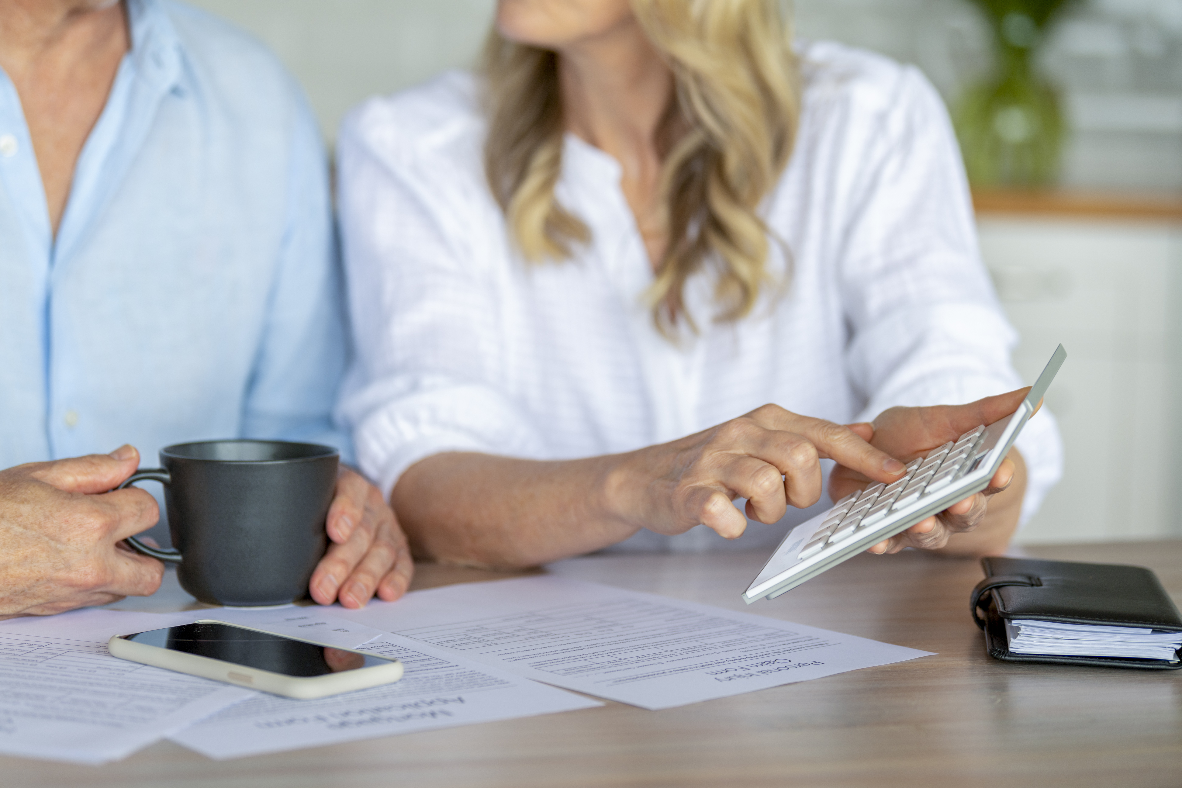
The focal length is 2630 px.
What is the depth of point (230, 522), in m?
1.424
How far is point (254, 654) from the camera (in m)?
1.280
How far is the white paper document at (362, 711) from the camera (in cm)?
124.0
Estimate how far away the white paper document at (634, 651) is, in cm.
136.3
